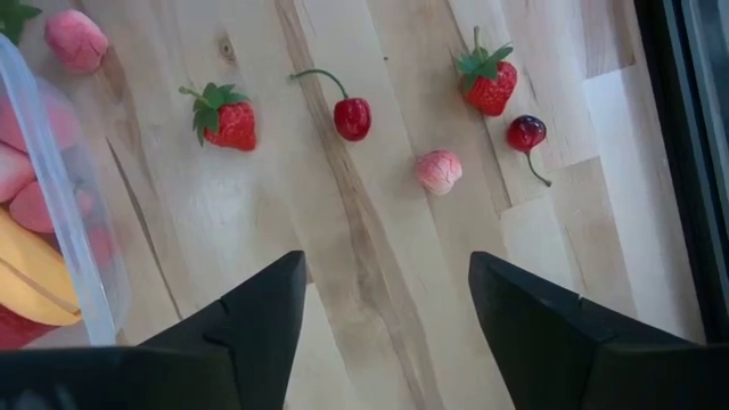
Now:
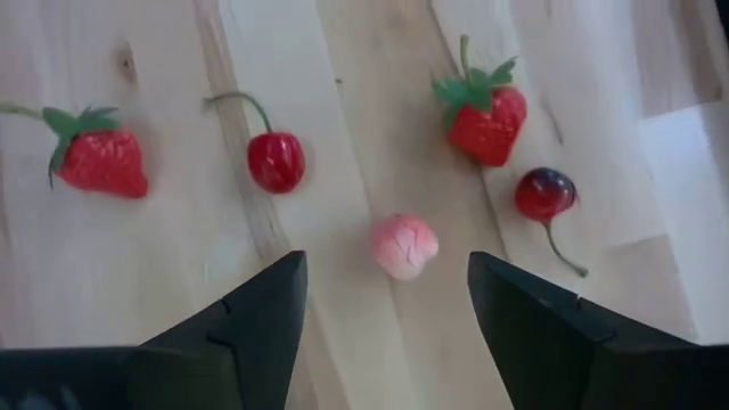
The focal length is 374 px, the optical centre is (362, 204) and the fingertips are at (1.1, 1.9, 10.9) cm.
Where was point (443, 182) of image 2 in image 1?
[460, 127]
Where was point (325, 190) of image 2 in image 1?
[381, 137]
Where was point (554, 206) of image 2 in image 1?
[532, 141]
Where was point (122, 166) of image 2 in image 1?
[248, 128]
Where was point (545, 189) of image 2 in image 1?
[527, 130]
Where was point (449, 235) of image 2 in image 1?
[465, 163]
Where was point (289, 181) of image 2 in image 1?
[363, 132]
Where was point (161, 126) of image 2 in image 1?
[258, 95]
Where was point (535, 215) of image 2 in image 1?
[521, 148]
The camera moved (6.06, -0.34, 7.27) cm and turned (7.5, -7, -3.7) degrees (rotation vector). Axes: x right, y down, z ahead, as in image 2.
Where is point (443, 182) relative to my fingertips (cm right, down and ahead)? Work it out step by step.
Match in image 1: (460, 127)
Lens distortion: small
With the camera's turn undone = (460, 127) rotated by (-7.5, 7, 3.7) degrees = (512, 183)
Shift in x = 512 - 443 = 69 px
Pixels from centre = 512 - 362 = 150 px
Depth = (focal length · move right - pixels from centre · move ahead) / shift = (374 · 6.06 - 150 · 7.27) / 69 = (2266.44 - 1090.5) / 69 = 1175.94 / 69 = 17.0 cm
Right of the camera = (x - centre x) · depth / focal length = (443 - 362) · 17.0 / 374 = 3.7 cm
Down from the camera = (y - centre y) · depth / focal length = (182 - 204) · 17.0 / 374 = -1.0 cm
From the fingertips = (right, down, depth) - fingertips = (3.7, -1.0, 17.0) - (1.1, 1.9, 10.9) = (2.6, -2.9, 6.1) cm
Would closing now pinch that exact spot? no
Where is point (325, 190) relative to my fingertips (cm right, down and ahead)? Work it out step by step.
Match in image 1: (381, 137)
Lens distortion: small
With the camera's turn undone = (381, 137) rotated by (-7.5, 7, 3.7) degrees = (429, 189)
Shift in x = 429 - 325 = 104 px
Pixels from centre = 429 - 362 = 67 px
Depth = (focal length · move right - pixels from centre · move ahead) / shift = (374 · 6.06 - 67 · 7.27) / 104 = (2266.44 - 487.09) / 104 = 1779.35 / 104 = 17.1 cm
Right of the camera = (x - centre x) · depth / focal length = (325 - 362) · 17.1 / 374 = -1.7 cm
Down from the camera = (y - centre y) · depth / focal length = (190 - 204) · 17.1 / 374 = -0.6 cm
From the fingertips = (right, down, depth) - fingertips = (-1.7, -0.6, 17.1) - (1.1, 1.9, 10.9) = (-2.8, -2.5, 6.2) cm
Would closing now pinch that exact spot? no
